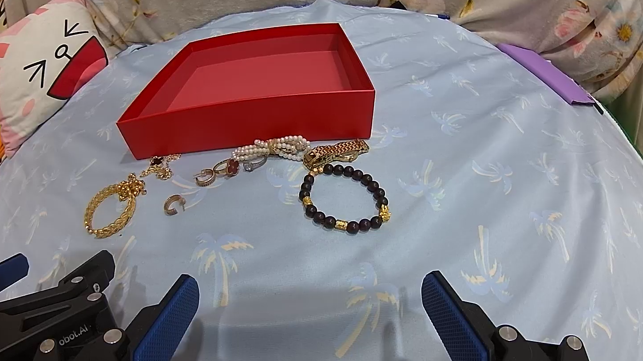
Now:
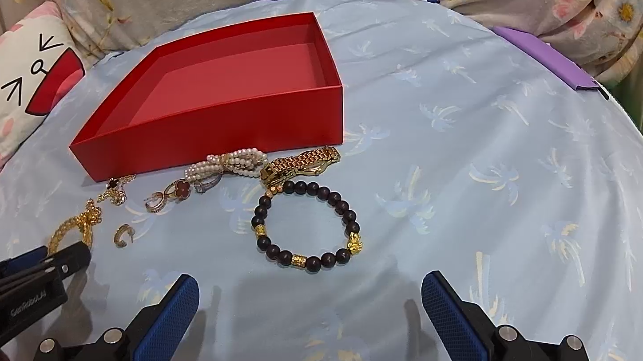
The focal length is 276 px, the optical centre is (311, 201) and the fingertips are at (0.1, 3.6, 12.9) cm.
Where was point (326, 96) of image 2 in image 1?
[359, 97]
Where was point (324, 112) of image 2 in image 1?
[356, 111]
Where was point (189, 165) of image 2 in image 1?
[234, 148]
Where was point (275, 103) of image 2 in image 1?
[311, 101]
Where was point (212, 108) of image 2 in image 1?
[251, 101]
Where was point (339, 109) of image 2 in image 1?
[370, 109]
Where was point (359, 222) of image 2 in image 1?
[387, 197]
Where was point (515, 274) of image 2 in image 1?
[509, 246]
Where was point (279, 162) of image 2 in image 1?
[320, 149]
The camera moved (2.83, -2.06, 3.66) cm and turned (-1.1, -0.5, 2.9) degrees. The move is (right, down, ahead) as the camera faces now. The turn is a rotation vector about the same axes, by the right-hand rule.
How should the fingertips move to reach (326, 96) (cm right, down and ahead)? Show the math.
Same point in image 1: (359, 97)
Lens distortion: too large to triangulate
Estimated depth ≈ 17.3 cm
Right of the camera ≈ 1.0 cm
Down from the camera ≈ -7.0 cm
From the fingertips = (right, down, depth) − fingertips = (1.0, -7.0, 17.3) − (0.1, 3.6, 12.9) = (0.9, -10.6, 4.4) cm
Would closing now pinch that exact spot? no
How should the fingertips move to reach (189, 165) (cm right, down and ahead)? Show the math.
Same point in image 1: (234, 148)
Lens distortion: too large to triangulate
Estimated depth ≈ 20.7 cm
Right of the camera ≈ -9.9 cm
Down from the camera ≈ -2.9 cm
From the fingertips = (right, down, depth) − fingertips = (-9.9, -2.9, 20.7) − (0.1, 3.6, 12.9) = (-10.0, -6.5, 7.8) cm
Would closing now pinch that exact spot? no
